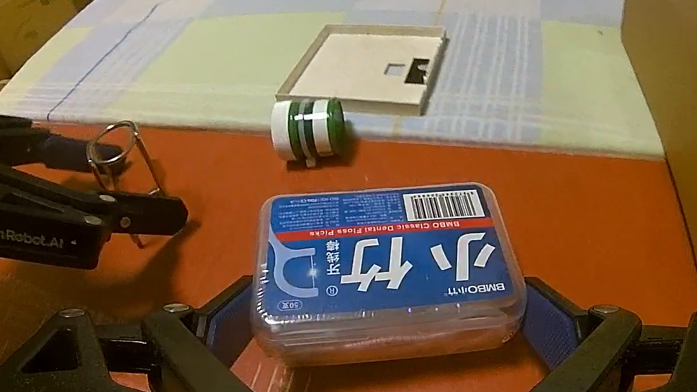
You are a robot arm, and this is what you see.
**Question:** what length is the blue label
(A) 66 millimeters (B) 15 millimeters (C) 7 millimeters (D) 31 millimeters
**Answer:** (A) 66 millimeters

